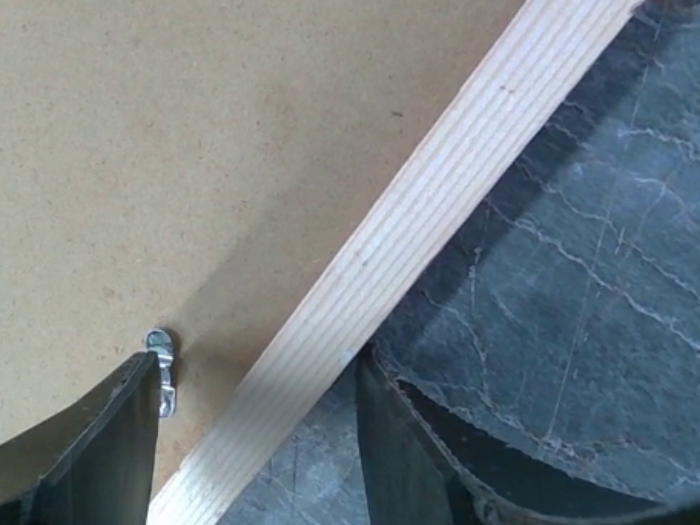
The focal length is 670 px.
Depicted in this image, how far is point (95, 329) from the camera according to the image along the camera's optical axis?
161mm

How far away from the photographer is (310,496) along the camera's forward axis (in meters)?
0.163

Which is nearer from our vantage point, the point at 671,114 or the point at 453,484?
the point at 453,484

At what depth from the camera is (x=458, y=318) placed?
0.484ft

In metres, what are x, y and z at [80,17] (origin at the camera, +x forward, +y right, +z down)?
(0.147, -0.062, -0.056)

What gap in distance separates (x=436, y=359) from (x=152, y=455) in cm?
6.5

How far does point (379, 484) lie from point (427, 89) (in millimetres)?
75

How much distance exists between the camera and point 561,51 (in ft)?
0.389

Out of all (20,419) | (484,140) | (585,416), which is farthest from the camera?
(20,419)

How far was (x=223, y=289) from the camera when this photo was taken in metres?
0.151

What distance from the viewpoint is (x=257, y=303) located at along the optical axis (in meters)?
0.149

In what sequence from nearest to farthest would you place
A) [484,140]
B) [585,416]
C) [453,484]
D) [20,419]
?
[453,484] → [484,140] → [585,416] → [20,419]

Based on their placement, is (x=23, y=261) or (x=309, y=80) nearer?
(x=309, y=80)

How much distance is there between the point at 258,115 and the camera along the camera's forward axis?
142 millimetres

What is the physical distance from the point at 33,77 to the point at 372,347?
0.339 ft

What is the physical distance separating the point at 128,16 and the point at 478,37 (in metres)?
0.075

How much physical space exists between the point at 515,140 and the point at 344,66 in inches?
1.49

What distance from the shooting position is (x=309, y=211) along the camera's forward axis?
0.470 feet

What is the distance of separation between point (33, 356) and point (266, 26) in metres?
0.104

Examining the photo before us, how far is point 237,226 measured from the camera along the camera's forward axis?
5.80 inches

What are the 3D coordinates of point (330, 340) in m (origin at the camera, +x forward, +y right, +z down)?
(0.136, -0.004, 0.016)

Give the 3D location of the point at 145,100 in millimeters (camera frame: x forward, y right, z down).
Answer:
(147, -47, -37)
